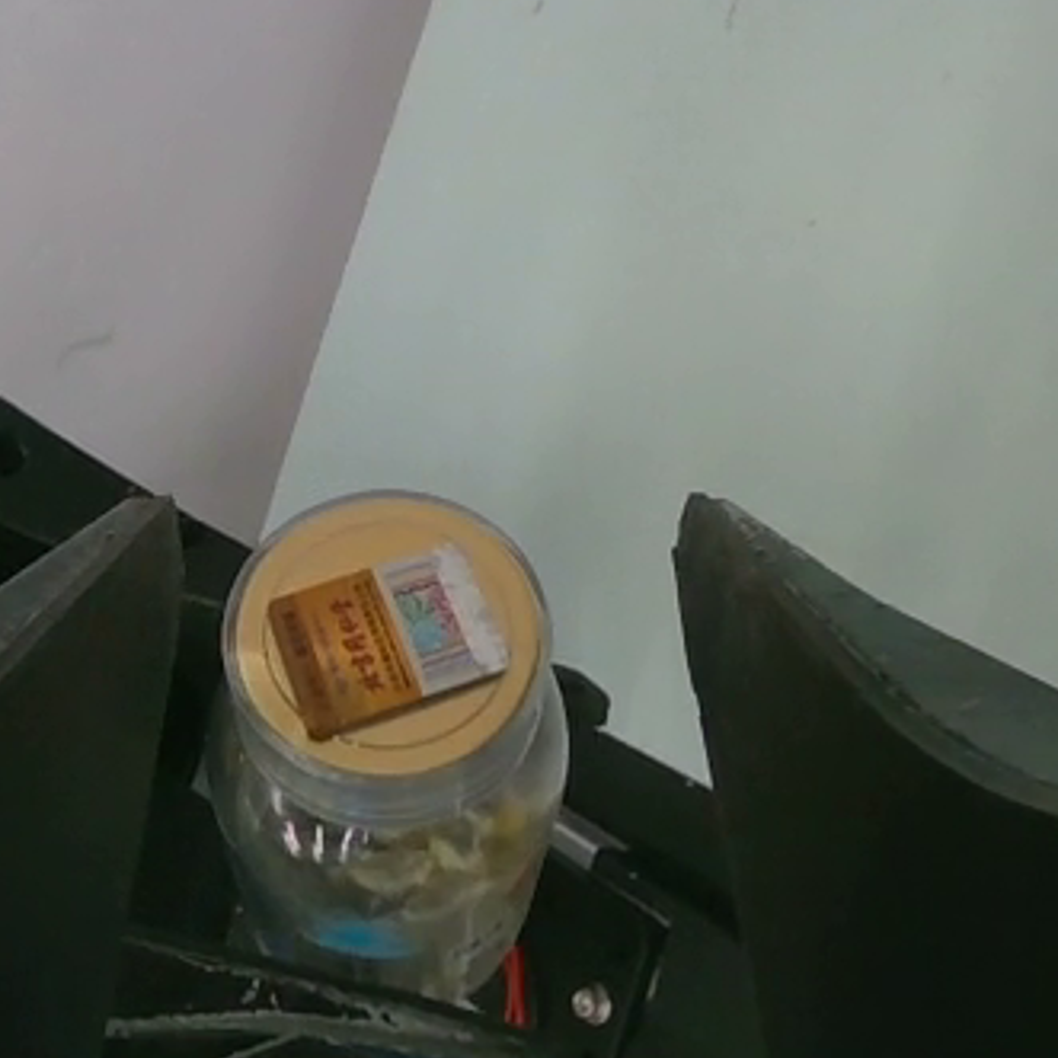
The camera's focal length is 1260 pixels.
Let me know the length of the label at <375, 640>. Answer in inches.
1.0 inches.
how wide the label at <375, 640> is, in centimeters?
1.8 centimeters.
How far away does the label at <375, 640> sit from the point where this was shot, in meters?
0.152 meters.
